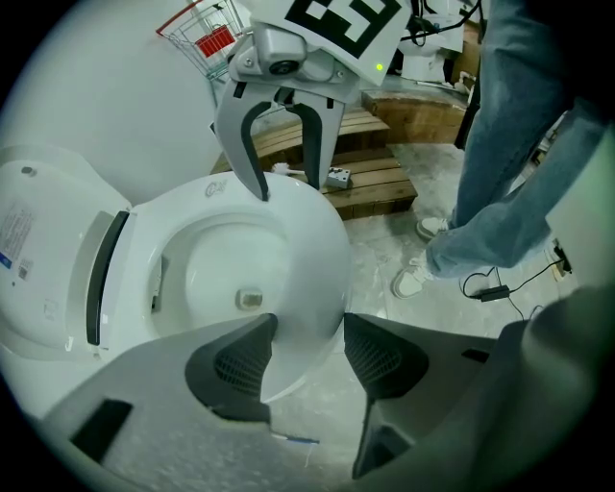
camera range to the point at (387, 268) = 20.0 in
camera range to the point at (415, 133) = 26.9 in
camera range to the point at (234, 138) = 3.8 in
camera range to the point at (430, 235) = 18.9 in
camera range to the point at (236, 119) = 3.4 in
